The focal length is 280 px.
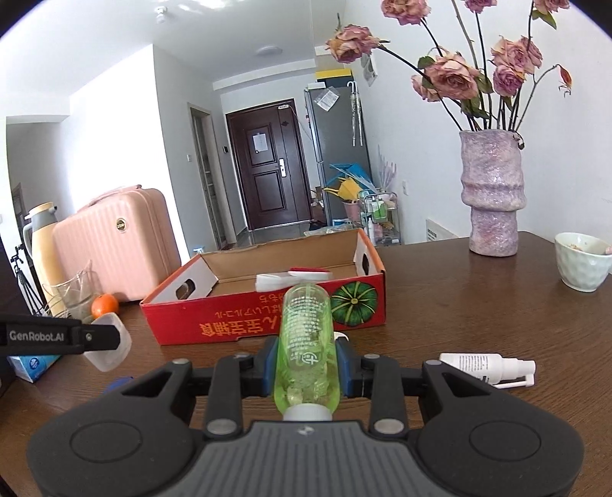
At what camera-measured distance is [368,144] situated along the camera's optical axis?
2.660m

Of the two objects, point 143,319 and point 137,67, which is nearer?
point 143,319

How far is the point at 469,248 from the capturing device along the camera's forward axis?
0.525 metres

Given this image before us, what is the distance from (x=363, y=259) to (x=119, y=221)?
18.61 inches

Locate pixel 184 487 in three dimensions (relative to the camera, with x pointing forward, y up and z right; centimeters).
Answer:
(3.6, -3.7, -2.1)

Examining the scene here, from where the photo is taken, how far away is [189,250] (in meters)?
2.852

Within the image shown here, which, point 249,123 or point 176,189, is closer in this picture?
point 176,189

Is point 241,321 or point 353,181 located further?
point 353,181

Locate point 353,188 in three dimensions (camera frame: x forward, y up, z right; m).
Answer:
(2.499, 0.799, 0.424)

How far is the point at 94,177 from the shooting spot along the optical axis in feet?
7.915

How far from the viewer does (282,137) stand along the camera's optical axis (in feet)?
14.102

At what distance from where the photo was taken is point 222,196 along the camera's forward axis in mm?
3932

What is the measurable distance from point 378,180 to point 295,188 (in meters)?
2.344

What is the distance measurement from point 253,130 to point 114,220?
4.463 meters

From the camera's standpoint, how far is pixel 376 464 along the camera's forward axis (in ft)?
0.145

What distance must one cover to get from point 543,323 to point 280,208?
4715mm

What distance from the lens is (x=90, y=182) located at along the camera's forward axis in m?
2.427

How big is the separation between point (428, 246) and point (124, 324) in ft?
2.108

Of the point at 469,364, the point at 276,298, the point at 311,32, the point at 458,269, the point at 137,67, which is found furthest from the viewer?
the point at 311,32

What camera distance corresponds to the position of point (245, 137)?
14.090ft

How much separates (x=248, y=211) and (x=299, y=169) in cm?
114.1

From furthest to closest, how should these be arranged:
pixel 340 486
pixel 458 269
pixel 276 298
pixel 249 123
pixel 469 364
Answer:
pixel 249 123
pixel 458 269
pixel 276 298
pixel 469 364
pixel 340 486

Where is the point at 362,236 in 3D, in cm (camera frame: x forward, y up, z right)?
(48.0, 6.8, 9.5)
